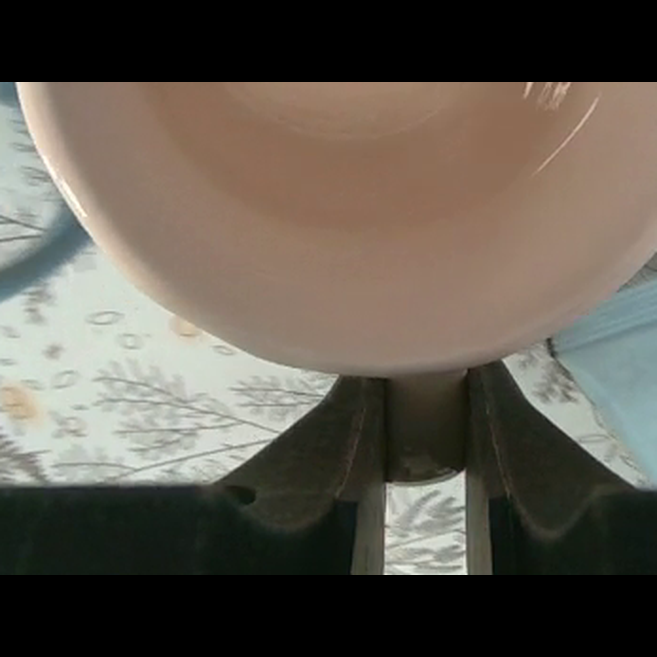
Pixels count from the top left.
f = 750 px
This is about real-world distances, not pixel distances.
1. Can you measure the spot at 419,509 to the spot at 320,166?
about 170 millimeters
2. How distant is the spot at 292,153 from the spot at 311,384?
about 132 millimeters
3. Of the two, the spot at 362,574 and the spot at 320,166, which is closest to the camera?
the spot at 362,574
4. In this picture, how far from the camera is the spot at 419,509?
about 270 millimeters
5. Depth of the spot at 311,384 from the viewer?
about 256 millimeters
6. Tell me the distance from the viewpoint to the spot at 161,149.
about 113 millimeters
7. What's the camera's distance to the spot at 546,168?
about 115 millimeters
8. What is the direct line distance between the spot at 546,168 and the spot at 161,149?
about 59 millimeters
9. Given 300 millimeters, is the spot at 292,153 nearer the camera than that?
yes
